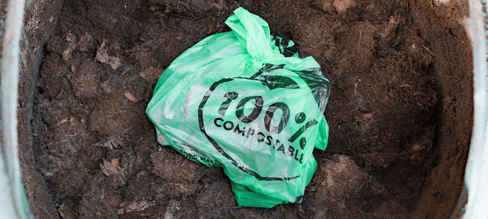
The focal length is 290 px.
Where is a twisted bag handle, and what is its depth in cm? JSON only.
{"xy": [256, 37], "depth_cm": 38.4}
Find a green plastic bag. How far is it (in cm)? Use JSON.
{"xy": [245, 110], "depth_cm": 36.2}
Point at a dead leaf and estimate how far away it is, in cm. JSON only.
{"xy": [106, 57], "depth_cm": 41.1}
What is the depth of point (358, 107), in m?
0.409
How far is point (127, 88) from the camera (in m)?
0.411
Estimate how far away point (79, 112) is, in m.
0.404
